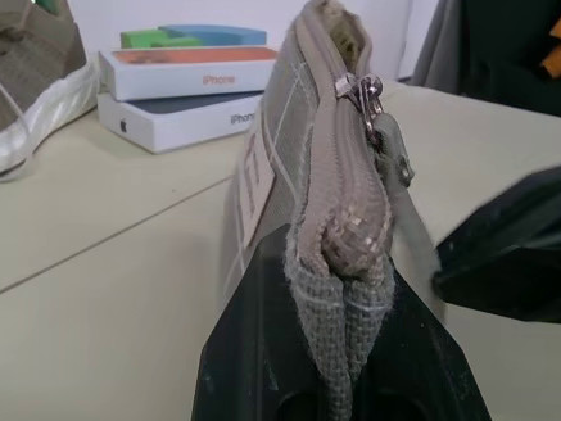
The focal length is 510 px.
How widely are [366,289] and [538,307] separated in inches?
2.70

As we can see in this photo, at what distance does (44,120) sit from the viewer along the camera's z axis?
0.37 metres

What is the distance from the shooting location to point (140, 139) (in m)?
0.39

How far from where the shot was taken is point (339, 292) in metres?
0.06

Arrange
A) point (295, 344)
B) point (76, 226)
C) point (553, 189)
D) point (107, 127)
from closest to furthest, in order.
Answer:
point (295, 344), point (553, 189), point (76, 226), point (107, 127)

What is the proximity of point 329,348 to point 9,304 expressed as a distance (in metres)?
0.20

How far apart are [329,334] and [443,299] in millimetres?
65

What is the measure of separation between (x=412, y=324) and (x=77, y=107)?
16.49 inches

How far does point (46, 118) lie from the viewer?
0.38 metres

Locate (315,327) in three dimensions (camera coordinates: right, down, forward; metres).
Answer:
(0.004, 0.014, 0.061)

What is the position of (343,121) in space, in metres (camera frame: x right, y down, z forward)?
(0.012, -0.017, 0.099)

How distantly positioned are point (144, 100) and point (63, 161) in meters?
0.09

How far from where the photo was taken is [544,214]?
10.7 cm

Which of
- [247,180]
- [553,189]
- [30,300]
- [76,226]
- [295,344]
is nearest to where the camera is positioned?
[295,344]

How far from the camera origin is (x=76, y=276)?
0.792 ft

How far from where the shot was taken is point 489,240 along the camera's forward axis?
0.367 feet

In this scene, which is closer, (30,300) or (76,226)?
(30,300)

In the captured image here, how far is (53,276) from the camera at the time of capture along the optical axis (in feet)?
0.79

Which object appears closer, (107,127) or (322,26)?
(322,26)

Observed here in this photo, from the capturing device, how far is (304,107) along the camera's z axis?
12.8 centimetres

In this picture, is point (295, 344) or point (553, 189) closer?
point (295, 344)

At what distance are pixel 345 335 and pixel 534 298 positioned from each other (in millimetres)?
68

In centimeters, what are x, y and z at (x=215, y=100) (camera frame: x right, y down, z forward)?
(-5.5, -9.2, 42.2)
